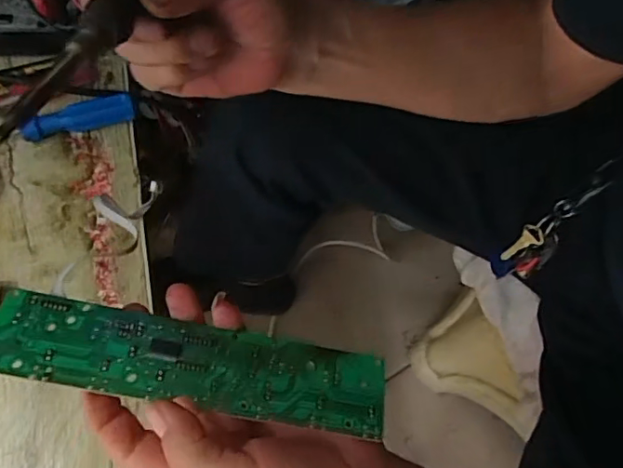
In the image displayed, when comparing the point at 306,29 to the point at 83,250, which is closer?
the point at 306,29

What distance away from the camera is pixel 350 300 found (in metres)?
0.918

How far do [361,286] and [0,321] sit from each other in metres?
0.699

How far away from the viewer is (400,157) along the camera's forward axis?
47.5 centimetres

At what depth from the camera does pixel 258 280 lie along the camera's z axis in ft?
2.629

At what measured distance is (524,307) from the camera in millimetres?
604

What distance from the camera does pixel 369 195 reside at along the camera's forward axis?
19.34 inches

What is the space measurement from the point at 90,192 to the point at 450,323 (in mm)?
580

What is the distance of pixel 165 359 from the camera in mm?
284

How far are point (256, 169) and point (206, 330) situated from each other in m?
0.176

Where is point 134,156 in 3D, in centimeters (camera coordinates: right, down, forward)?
(-14.7, -6.4, 44.5)

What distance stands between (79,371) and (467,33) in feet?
1.104

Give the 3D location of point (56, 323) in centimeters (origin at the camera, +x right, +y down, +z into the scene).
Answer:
(-13.4, 4.7, 28.4)

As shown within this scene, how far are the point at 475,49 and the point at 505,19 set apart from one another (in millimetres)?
34

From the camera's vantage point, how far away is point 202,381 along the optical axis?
282 mm

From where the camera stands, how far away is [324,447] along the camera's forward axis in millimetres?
279

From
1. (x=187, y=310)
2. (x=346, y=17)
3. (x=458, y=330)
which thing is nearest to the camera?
(x=187, y=310)

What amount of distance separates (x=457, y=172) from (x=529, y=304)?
19.5 centimetres

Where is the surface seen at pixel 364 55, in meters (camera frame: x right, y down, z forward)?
(0.036, -0.120, 0.356)

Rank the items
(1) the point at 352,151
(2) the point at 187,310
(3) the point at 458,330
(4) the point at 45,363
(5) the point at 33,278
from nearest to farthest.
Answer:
1. (4) the point at 45,363
2. (2) the point at 187,310
3. (5) the point at 33,278
4. (1) the point at 352,151
5. (3) the point at 458,330

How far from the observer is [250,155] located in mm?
429

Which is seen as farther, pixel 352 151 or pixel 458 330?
pixel 458 330

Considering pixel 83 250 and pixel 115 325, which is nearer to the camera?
pixel 115 325
